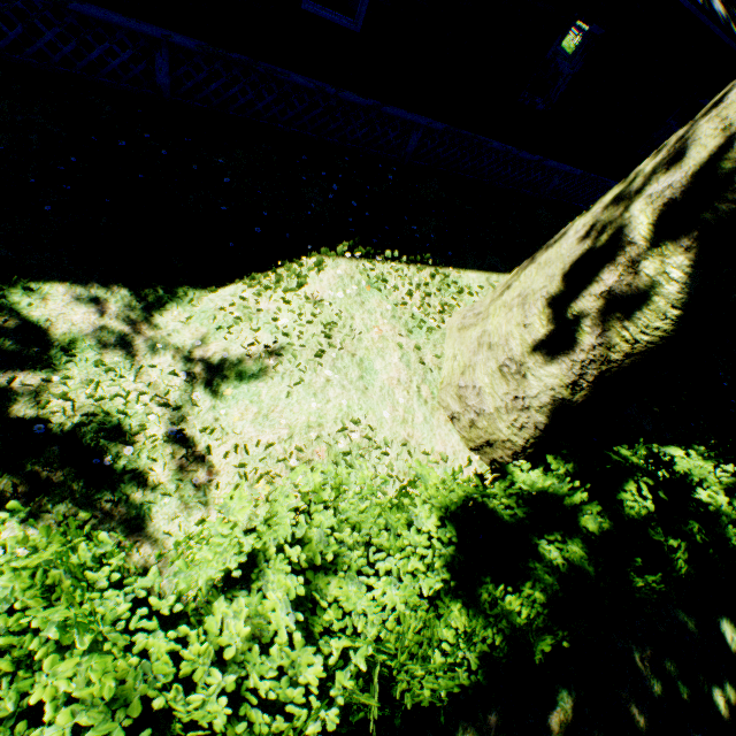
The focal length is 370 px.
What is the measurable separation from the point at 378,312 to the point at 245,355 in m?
1.89

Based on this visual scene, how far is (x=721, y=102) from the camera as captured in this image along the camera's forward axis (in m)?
2.98

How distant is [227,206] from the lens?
18.6 feet

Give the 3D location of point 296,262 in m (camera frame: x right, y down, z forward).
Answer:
(-0.98, -1.43, 5.00)

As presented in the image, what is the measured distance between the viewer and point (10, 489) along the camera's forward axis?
2969 millimetres

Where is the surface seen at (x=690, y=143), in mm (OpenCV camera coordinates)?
(2693, -1877, 3072)

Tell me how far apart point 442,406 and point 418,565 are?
2.60 m

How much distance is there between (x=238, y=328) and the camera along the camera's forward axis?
4.30 metres

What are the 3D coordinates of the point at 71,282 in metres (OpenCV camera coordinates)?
(-3.28, -0.95, 4.07)

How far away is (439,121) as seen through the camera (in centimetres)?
814

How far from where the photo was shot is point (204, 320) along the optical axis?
14.3 feet

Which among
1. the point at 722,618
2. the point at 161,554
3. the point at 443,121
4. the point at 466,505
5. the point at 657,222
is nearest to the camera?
the point at 161,554

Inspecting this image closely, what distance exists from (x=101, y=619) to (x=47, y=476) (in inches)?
85.9

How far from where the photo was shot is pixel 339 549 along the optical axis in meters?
2.09

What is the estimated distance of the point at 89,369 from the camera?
367cm

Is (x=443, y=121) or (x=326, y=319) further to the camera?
(x=443, y=121)

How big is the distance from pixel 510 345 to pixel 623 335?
1061mm

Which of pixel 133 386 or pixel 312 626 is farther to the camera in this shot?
pixel 133 386

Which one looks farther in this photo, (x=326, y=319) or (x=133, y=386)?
(x=326, y=319)

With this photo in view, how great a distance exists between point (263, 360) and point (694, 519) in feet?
14.7

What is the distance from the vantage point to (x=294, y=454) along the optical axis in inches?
142

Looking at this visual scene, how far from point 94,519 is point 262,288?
292cm

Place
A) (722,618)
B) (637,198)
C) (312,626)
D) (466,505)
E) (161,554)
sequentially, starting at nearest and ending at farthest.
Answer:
(312,626) → (161,554) → (466,505) → (637,198) → (722,618)
